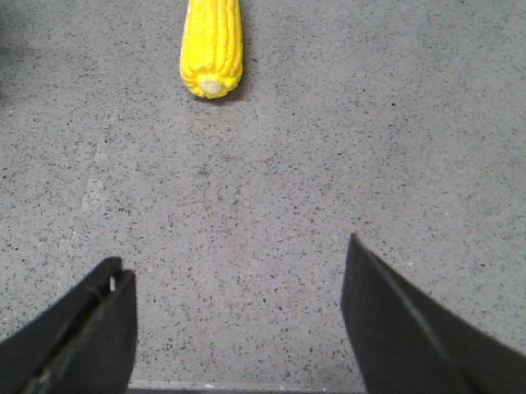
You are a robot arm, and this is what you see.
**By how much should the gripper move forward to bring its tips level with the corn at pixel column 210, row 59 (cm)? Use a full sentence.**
Depth-wise, along the approach, the corn at pixel column 210, row 59 lies in front of the fingers by 25.9 centimeters.

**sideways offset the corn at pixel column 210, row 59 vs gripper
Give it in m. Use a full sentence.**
Compared with the fingertips, the corn at pixel column 210, row 59 sits off to the side by 0.018 meters to the left.

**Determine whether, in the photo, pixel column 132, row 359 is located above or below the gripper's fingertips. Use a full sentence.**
Pixel column 132, row 359 appears below the gripper's fingertips in the photo.

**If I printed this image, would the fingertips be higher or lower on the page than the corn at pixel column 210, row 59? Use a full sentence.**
In the image, the fingertips appear lower than the corn at pixel column 210, row 59.

